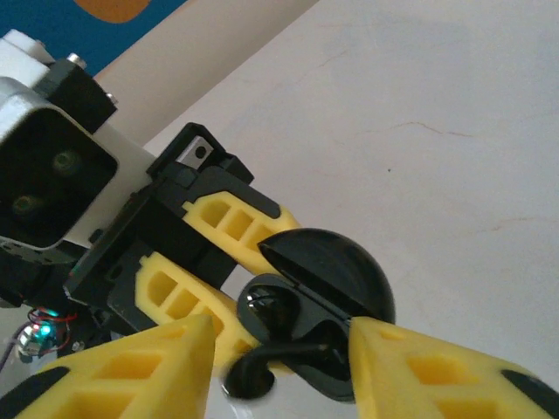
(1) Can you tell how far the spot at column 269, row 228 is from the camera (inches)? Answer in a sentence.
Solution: The spot at column 269, row 228 lies at roughly 5.0 inches from the camera.
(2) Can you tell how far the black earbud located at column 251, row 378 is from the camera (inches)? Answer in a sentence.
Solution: The black earbud located at column 251, row 378 lies at roughly 3.8 inches from the camera.
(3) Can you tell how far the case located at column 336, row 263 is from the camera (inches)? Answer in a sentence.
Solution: The case located at column 336, row 263 lies at roughly 3.7 inches from the camera.
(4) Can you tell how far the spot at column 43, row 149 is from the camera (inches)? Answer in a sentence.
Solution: The spot at column 43, row 149 lies at roughly 4.0 inches from the camera.
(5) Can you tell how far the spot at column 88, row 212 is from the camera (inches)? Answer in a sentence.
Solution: The spot at column 88, row 212 lies at roughly 5.7 inches from the camera.
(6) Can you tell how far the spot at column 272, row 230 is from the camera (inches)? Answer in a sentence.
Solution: The spot at column 272, row 230 lies at roughly 4.9 inches from the camera.
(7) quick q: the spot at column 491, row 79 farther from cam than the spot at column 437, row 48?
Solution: no
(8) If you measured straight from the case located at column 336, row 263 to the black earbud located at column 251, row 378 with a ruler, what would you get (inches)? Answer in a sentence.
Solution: Measured point to point, the case located at column 336, row 263 and the black earbud located at column 251, row 378 are 1.6 inches apart.
